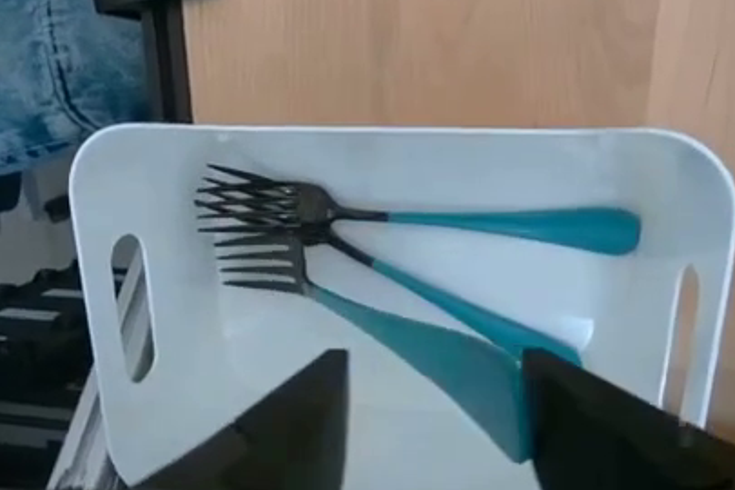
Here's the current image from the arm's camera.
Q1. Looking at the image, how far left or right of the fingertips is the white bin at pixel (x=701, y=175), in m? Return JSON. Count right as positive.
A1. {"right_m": 0.07}

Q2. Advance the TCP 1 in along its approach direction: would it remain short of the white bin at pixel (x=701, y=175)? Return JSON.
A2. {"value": true}

